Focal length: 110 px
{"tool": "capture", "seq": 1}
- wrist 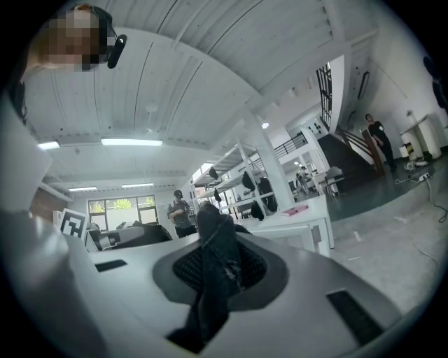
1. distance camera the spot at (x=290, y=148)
about 6.75 m
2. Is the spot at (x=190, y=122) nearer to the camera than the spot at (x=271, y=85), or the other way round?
the spot at (x=271, y=85)
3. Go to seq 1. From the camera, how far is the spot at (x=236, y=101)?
about 1.87 m
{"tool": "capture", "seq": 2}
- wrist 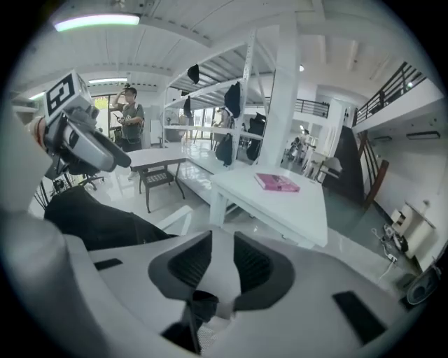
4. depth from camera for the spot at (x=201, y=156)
about 1.45 m
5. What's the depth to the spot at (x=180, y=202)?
about 1.56 m
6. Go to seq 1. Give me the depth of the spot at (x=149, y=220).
about 4.45 m
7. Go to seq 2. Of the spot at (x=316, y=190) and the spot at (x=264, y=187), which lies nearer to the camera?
the spot at (x=264, y=187)
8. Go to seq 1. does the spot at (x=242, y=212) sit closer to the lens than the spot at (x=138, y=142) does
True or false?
false
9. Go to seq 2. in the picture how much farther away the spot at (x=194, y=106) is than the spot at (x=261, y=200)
about 1.26 m
